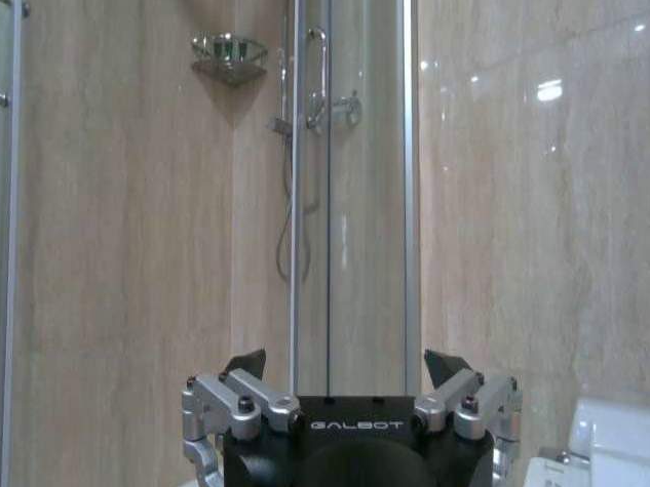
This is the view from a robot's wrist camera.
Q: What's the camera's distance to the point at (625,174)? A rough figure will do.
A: Close to 689 mm.
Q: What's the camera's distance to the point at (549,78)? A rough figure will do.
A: Close to 785 mm.
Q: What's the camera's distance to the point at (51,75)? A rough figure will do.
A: Close to 1011 mm.
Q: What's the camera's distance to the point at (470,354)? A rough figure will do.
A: Close to 850 mm.
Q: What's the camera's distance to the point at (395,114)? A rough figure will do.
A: Close to 1015 mm.
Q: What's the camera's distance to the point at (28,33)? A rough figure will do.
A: Close to 940 mm.
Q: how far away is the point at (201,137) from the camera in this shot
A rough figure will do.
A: I'd estimate 1396 mm.
